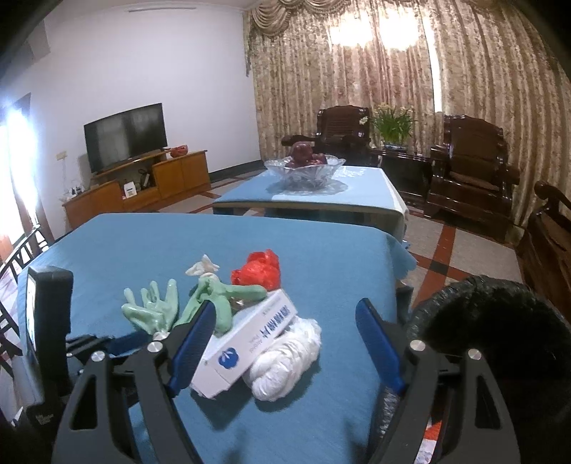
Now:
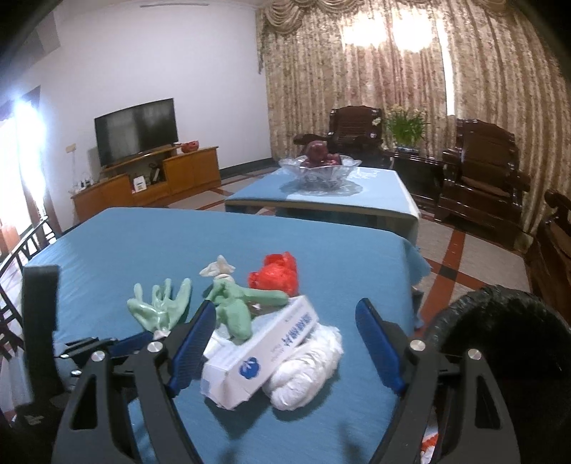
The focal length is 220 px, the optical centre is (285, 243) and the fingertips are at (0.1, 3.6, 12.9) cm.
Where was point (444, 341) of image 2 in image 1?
[424, 331]
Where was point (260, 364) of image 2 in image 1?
[239, 354]
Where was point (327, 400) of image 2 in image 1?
[307, 391]
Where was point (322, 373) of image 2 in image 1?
[298, 363]
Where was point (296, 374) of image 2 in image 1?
[274, 364]
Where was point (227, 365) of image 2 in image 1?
[207, 355]
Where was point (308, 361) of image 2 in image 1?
[285, 351]
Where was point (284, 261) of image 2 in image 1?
[265, 258]
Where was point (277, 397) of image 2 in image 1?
[257, 387]
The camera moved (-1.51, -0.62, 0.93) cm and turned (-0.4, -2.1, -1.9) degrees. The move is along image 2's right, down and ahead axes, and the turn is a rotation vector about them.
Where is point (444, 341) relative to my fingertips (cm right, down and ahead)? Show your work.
In image 1: (424, 331)
Lens distortion: too large to triangulate
Depth by eye ≈ 15.5 cm
Right of the camera ≈ 15.3 cm
Down from the camera ≈ 9.4 cm
From the fingertips = (right, down, depth) − fingertips = (15.3, 9.4, 15.5) − (0.1, 3.6, 12.9) = (15.2, 5.8, 2.6) cm
Between the fingers? no
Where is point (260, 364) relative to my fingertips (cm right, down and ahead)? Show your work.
In image 1: (239, 354)
Lens distortion: too large to triangulate
Depth by eye ≈ 15.0 cm
Right of the camera ≈ -1.9 cm
Down from the camera ≈ 9.3 cm
From the fingertips = (right, down, depth) − fingertips = (-1.9, 9.3, 15.0) − (0.1, 3.6, 12.9) = (-2.0, 5.7, 2.1) cm
Between the fingers? no
